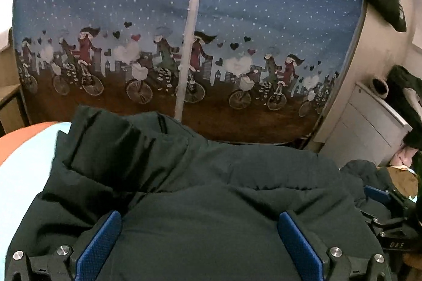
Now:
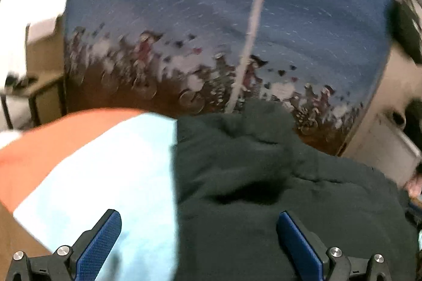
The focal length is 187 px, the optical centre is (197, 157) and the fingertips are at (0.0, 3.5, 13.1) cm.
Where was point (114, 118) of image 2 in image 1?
[23, 136]
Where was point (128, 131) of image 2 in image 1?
[30, 151]
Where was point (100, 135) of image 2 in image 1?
[5, 162]
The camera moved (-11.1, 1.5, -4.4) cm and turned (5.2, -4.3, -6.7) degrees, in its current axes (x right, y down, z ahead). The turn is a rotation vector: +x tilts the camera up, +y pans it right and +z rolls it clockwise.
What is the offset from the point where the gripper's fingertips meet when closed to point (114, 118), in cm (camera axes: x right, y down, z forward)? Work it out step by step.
Same point in image 1: (23, 136)
Lens distortion: too large to triangulate
Depth by eye ~ 23.8 cm
Right of the camera ~ -11.5 cm
Down from the camera ~ -5.4 cm
Offset = (right, down, depth) - fingertips = (-11.5, -5.4, 23.8) - (0.0, 3.5, 13.1) = (-11.5, -8.9, 10.7) cm
Between the fingers? no
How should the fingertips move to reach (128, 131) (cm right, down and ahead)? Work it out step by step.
Same point in image 1: (30, 151)
Lens distortion: too large to triangulate
Depth by eye ~ 22.0 cm
Right of the camera ~ -8.7 cm
Down from the camera ~ -3.2 cm
Offset = (right, down, depth) - fingertips = (-8.7, -3.2, 22.0) - (0.0, 3.5, 13.1) = (-8.7, -6.7, 8.9) cm
Between the fingers? no
